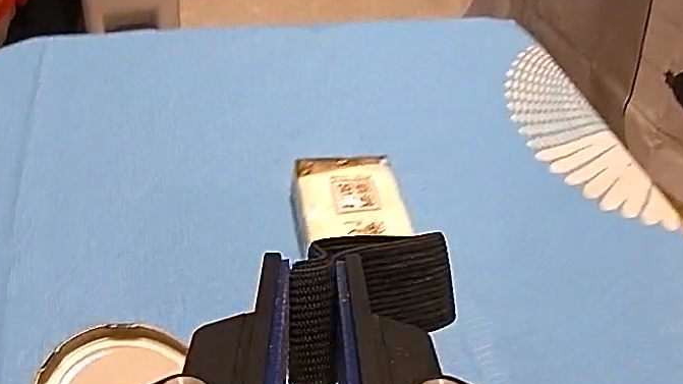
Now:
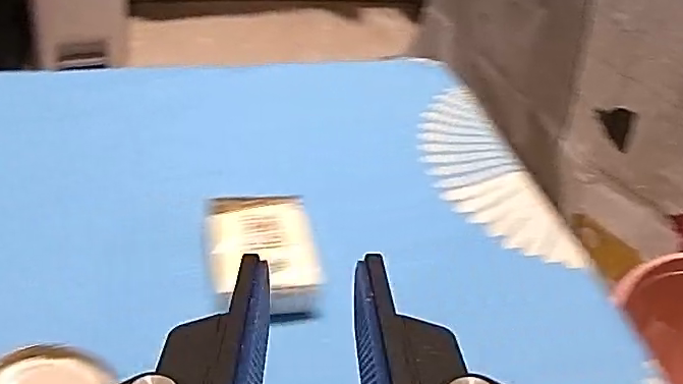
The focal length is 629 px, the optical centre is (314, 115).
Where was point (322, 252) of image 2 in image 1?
[411, 214]
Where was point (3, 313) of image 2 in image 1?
[68, 290]
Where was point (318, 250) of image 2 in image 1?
[408, 212]
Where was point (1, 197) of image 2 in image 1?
[61, 165]
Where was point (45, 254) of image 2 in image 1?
[112, 224]
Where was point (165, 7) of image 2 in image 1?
out of view
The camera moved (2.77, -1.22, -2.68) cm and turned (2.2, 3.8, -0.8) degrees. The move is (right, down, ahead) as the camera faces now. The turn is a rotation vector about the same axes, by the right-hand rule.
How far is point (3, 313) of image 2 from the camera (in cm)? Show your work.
Match in image 1: (68, 290)
Lens distortion: too large to triangulate
Estimated depth ≈ 30.1 cm
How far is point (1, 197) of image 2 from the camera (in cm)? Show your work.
Match in image 1: (61, 165)
Lens distortion: too large to triangulate
Estimated depth ≈ 37.4 cm
